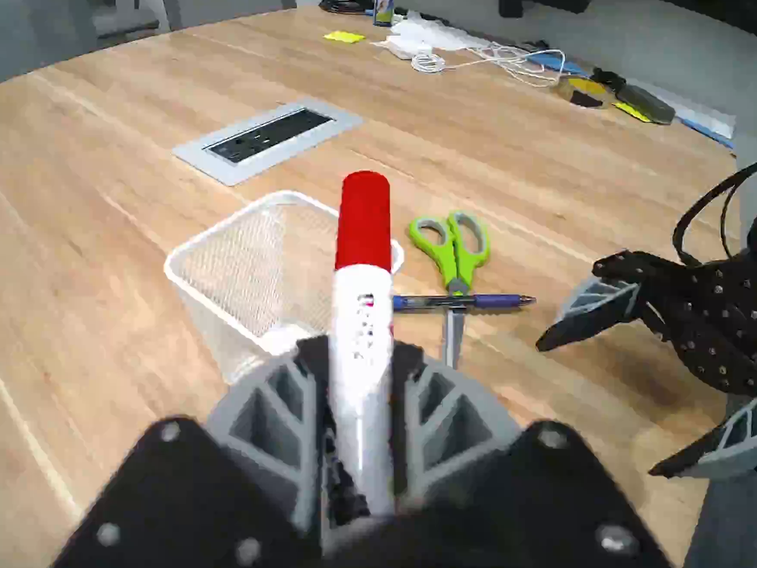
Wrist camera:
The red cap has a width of 1.6 centimetres.
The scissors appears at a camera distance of 38.1 centimetres.
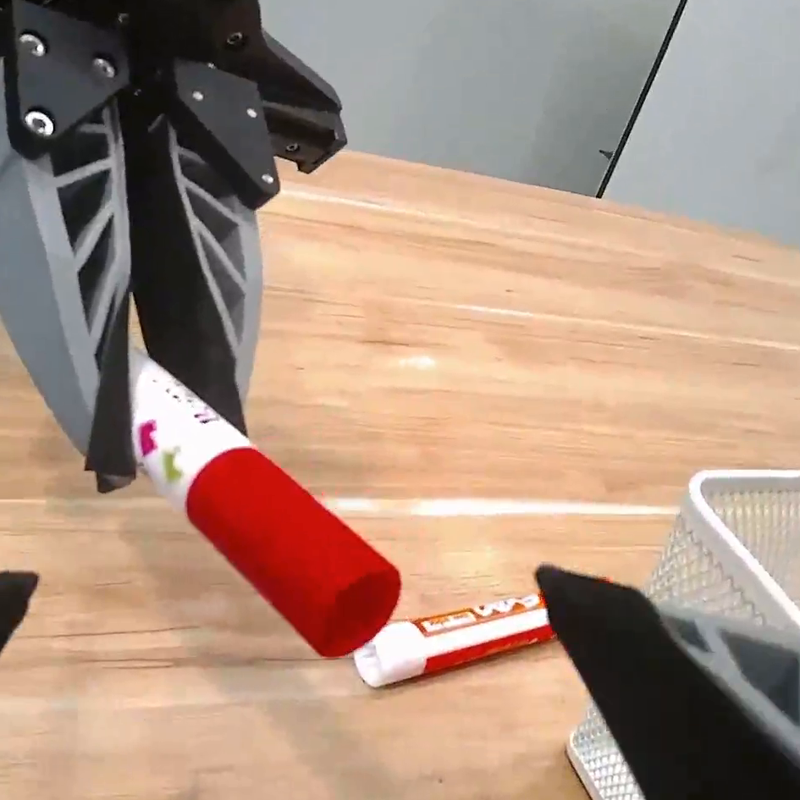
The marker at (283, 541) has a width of 1.6 centimetres.
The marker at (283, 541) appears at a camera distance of 12.0 centimetres.
